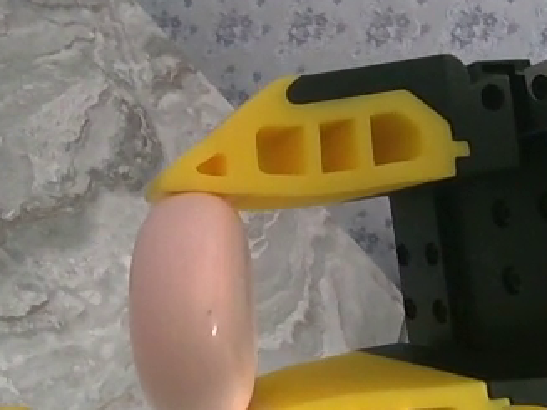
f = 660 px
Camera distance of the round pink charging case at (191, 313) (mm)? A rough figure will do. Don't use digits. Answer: One hundred sixteen millimetres.
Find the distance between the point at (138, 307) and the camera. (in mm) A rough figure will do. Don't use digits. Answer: One hundred twenty-one millimetres.
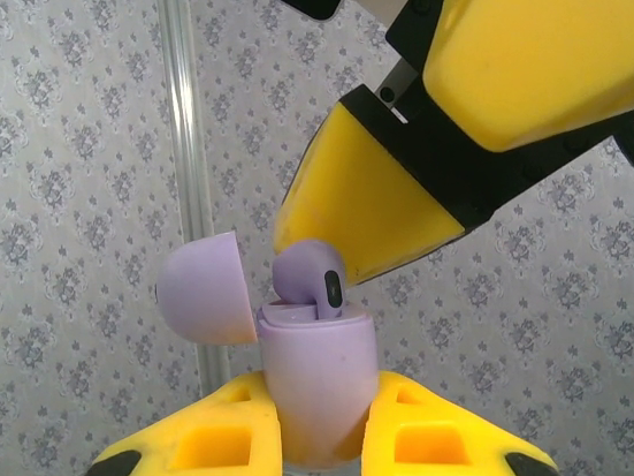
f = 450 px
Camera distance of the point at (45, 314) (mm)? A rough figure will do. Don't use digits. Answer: Five hundred seventy-three millimetres.
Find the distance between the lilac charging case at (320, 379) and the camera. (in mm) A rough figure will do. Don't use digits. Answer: Seventy-three millimetres.
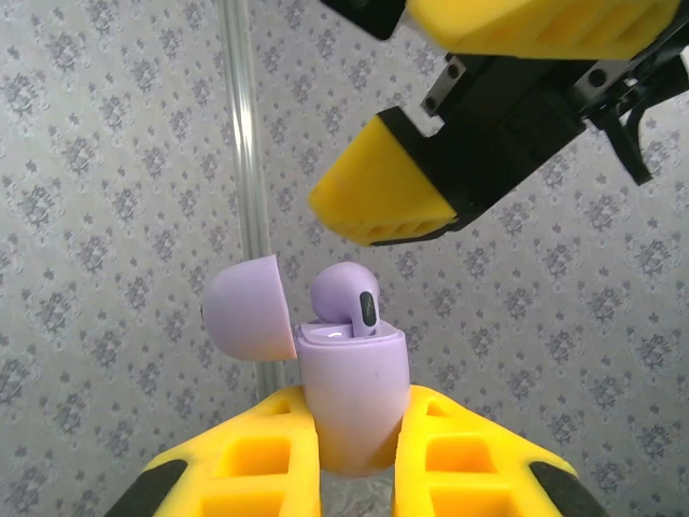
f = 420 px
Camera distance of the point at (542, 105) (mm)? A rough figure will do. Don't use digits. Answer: One hundred fifty-two millimetres.
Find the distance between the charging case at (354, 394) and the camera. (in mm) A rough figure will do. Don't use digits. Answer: Seventy-two millimetres.
